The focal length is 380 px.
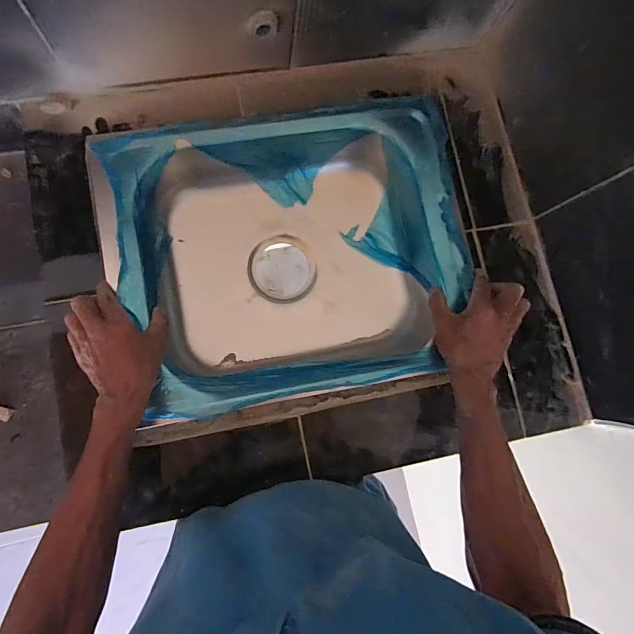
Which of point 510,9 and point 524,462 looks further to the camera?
point 524,462

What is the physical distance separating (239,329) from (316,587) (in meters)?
0.42

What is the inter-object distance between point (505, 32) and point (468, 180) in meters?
0.20

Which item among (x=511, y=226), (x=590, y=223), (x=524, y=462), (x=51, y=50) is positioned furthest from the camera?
(x=524, y=462)

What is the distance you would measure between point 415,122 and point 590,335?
1.253 ft

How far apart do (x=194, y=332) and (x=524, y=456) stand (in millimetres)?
575

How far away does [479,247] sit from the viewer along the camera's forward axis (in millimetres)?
575

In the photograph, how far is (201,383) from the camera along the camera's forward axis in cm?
47.9

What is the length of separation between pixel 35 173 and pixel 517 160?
683 millimetres

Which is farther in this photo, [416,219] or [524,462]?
[524,462]

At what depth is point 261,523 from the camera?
0.33 metres

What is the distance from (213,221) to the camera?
2.008ft

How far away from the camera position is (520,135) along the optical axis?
0.59m

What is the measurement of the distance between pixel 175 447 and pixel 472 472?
1.173 ft

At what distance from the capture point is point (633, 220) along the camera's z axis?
47.8 cm

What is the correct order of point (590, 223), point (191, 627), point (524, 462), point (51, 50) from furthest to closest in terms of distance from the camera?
point (524, 462) > point (590, 223) > point (51, 50) > point (191, 627)

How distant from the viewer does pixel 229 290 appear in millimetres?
608

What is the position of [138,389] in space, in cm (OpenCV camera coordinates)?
(-20.3, 8.2, 40.8)

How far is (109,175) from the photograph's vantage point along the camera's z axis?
48.1 cm

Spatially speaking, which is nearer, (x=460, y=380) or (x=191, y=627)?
(x=191, y=627)

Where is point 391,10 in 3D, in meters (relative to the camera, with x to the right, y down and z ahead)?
(0.104, -0.442, 0.564)

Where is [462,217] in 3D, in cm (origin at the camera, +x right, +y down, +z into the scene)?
(20.9, -14.4, 57.8)

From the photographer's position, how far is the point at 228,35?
20.68 inches
